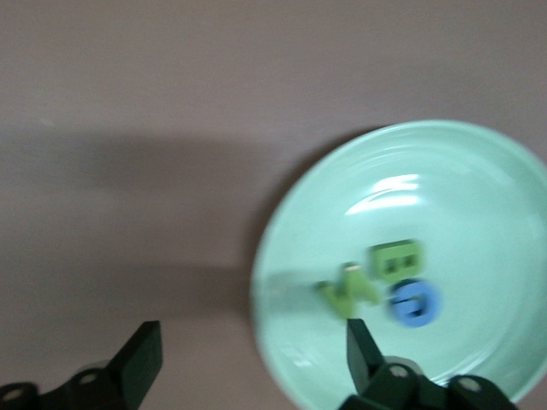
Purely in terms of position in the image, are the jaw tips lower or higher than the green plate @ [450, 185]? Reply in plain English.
In the image, the jaw tips appear lower than the green plate @ [450, 185].
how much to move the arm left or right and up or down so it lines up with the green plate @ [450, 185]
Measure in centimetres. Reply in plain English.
Shift 12.0 cm right and 6.7 cm up.
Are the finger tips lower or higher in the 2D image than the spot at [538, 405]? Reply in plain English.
In the 2D image, the finger tips appear higher than the spot at [538, 405].
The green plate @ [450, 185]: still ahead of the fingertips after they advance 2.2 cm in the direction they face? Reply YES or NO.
YES
